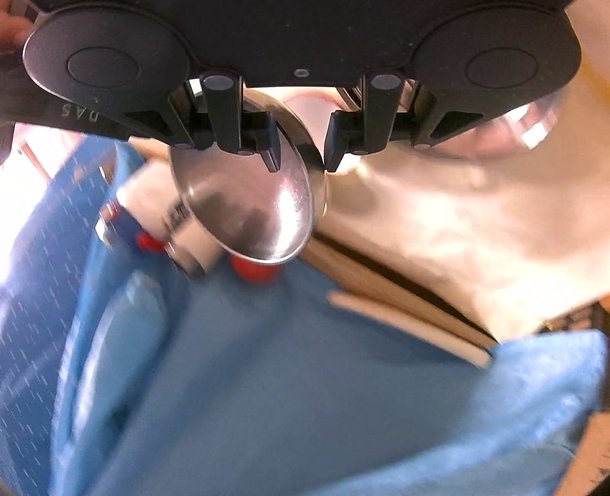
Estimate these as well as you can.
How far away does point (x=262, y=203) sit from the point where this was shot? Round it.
21 cm.

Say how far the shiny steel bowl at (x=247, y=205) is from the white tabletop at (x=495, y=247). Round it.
25 cm.

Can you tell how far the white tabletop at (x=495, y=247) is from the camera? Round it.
25 cm.

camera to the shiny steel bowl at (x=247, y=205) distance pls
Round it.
22 cm.

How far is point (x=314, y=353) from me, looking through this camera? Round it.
36 cm.

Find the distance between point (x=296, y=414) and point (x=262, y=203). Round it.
28 cm.

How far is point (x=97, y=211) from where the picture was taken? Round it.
50 cm.

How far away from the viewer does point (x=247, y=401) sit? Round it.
33 cm.

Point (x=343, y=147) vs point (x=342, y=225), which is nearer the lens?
Point (x=343, y=147).

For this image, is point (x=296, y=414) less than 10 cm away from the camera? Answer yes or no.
No.

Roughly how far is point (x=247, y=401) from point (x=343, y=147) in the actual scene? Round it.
35 cm.

